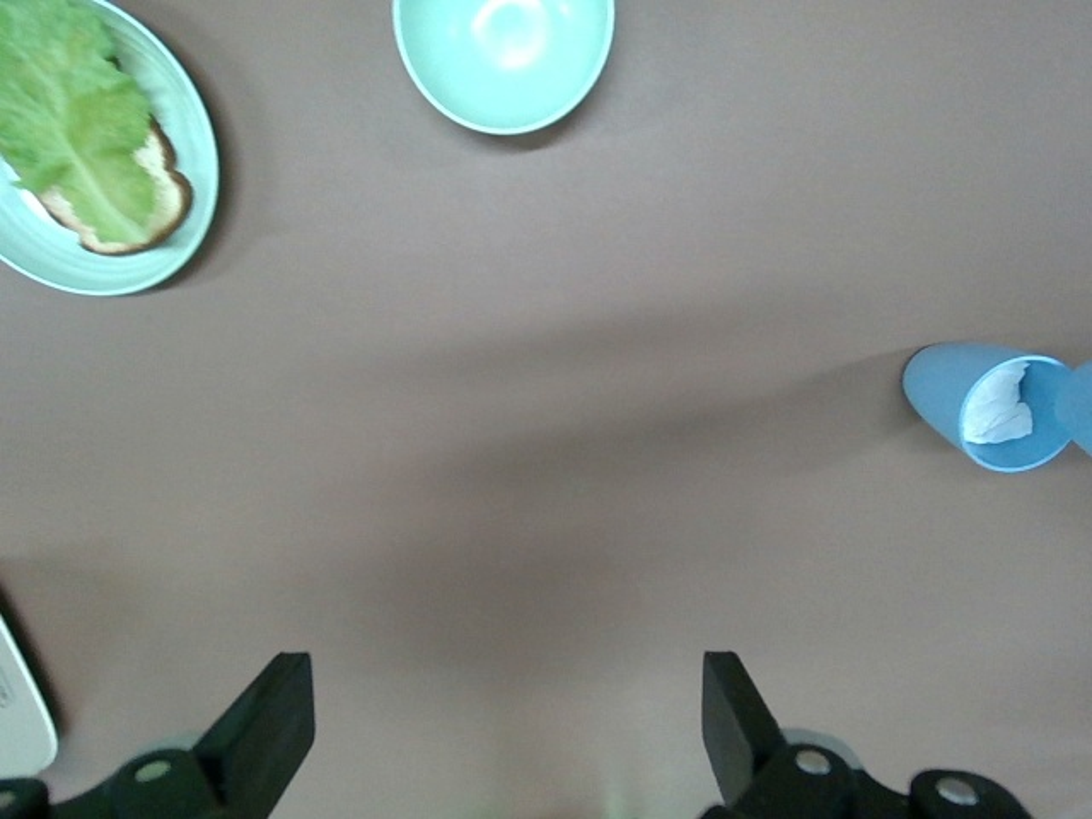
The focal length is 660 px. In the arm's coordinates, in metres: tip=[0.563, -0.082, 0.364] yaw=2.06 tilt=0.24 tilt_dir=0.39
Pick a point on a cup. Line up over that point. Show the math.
Cup: pixel (942, 376)
Where the gripper would land: (548, 342)
Offset right in the image ≈ 0.279 m
Offset up in the image ≈ -0.016 m
Image right, in the arm's axes = (cos(yaw), sin(yaw)) = (cos(2.06), sin(2.06)) = (-0.470, 0.883)
Image up, in the arm's axes = (-sin(yaw), cos(yaw)) = (-0.883, -0.470)
Move = offset right × image right + offset up × image up = 0.279 × (-0.470, 0.883) + (-0.016) × (-0.883, -0.470) = (-0.117, 0.254) m
Goal = tip + move = (0.563, -0.082) + (-0.117, 0.254) = (0.446, 0.172) m
Distance to move = √((-0.117)² + 0.254²) = 0.280 m
Already lined up (within 0.02 m)? 0.280 ≥ 0.02, so no
